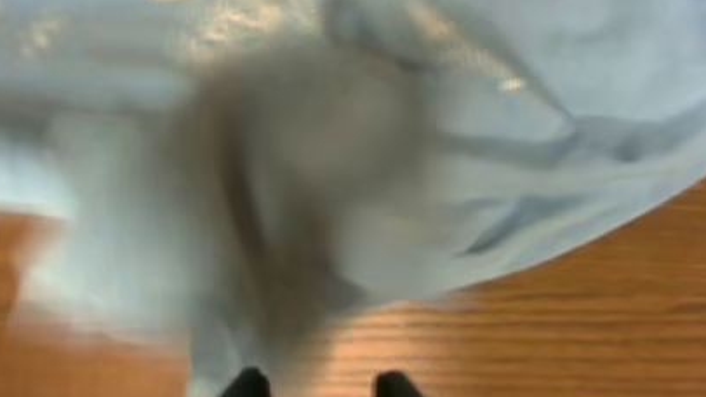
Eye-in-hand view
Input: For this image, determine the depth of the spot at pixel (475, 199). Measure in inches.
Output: About 10.9 inches
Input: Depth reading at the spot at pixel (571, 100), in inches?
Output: About 10.3 inches
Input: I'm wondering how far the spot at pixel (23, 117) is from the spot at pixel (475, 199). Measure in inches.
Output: About 9.3 inches
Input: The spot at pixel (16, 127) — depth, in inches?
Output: About 11.2 inches
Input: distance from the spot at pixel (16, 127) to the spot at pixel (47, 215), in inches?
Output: About 2.0 inches
